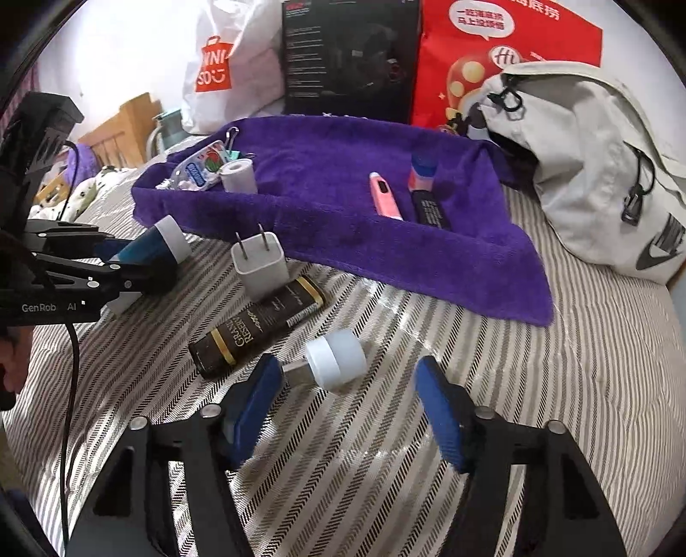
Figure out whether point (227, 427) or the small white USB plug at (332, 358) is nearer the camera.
The closer one is point (227, 427).
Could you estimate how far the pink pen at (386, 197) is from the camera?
181 mm from the camera.
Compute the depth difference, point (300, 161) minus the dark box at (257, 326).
by 130 mm
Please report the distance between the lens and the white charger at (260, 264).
The camera is 129 mm from the white charger at (260, 264).
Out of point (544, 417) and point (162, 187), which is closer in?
Point (544, 417), it seems.
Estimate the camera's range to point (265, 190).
Looks like 217 mm.
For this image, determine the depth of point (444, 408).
Roughly 78 mm from the viewpoint.
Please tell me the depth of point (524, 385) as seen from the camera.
Estimated at 111 mm.
